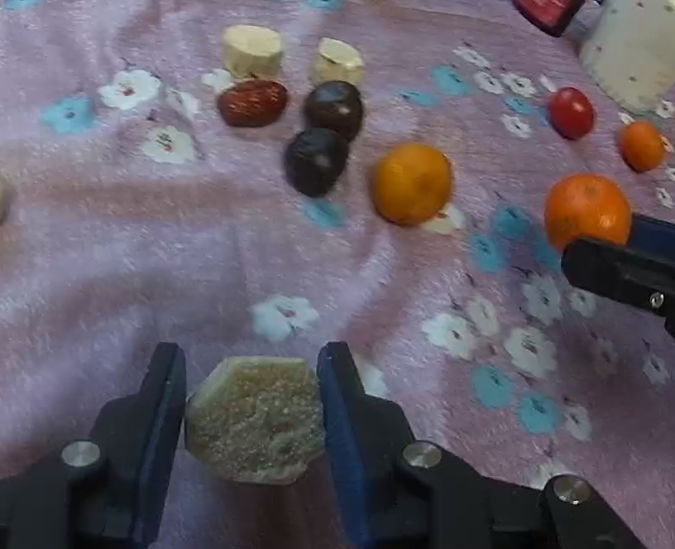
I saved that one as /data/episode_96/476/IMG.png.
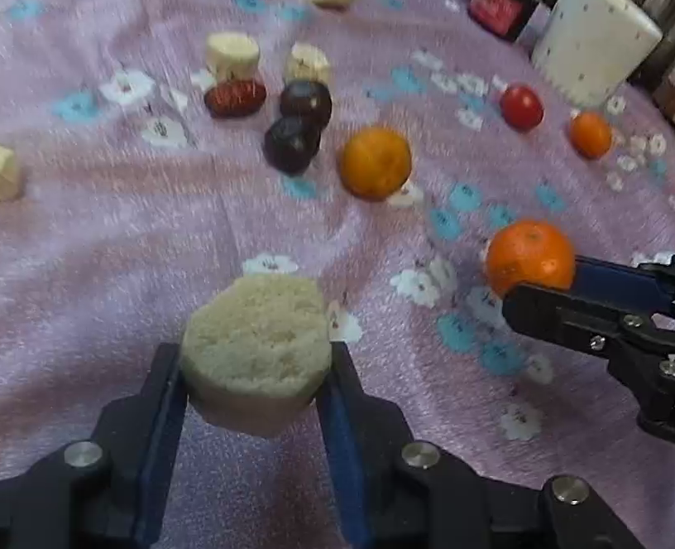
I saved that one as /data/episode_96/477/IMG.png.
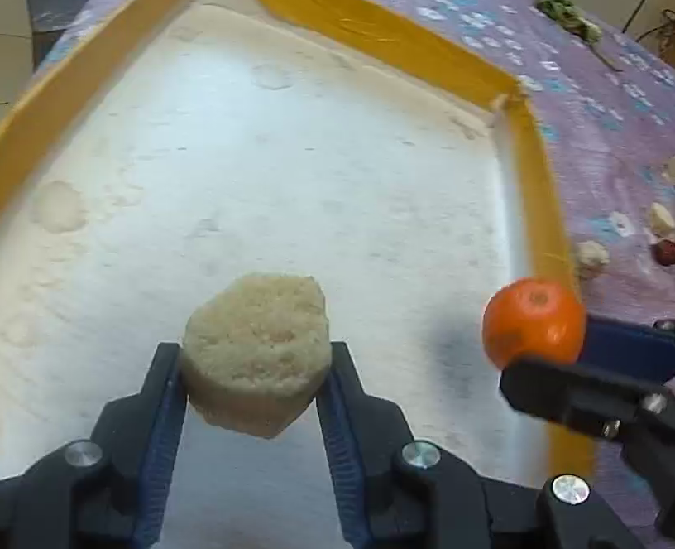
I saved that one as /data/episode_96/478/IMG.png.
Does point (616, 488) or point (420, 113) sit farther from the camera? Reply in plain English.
Between point (616, 488) and point (420, 113), the more distant from the lens is point (420, 113).
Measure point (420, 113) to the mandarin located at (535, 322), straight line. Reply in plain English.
Measured point to point, point (420, 113) and the mandarin located at (535, 322) are 19.3 cm apart.
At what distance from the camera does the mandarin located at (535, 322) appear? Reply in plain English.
From the lens, the mandarin located at (535, 322) is about 14.9 cm away.
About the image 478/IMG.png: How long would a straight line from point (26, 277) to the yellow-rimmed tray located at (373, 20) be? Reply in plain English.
The Euclidean distance from point (26, 277) to the yellow-rimmed tray located at (373, 20) measures 25.2 cm.
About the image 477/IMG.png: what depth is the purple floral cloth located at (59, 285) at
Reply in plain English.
The distance from the camera to the purple floral cloth located at (59, 285) is 15.2 cm.
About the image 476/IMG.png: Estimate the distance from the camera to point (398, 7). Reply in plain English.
The camera is separated from point (398, 7) by 29.6 cm.
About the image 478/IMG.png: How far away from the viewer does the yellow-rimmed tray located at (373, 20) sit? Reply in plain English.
From the look of it, the yellow-rimmed tray located at (373, 20) is 29.2 cm from the camera.
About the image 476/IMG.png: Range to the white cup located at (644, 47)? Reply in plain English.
The depth of the white cup located at (644, 47) is 31.1 cm.
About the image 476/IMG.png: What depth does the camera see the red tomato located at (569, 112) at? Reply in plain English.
The red tomato located at (569, 112) is at a depth of 27.5 cm.
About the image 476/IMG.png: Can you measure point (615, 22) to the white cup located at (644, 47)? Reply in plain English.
The segment joining point (615, 22) and the white cup located at (644, 47) has a length of 3.1 cm.
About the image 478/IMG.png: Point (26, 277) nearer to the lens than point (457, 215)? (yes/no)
yes
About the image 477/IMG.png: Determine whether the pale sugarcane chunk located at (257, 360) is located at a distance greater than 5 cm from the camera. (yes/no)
yes
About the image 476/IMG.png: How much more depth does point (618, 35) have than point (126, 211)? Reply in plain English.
From the camera, point (618, 35) is more distant than point (126, 211) by 16.3 cm.
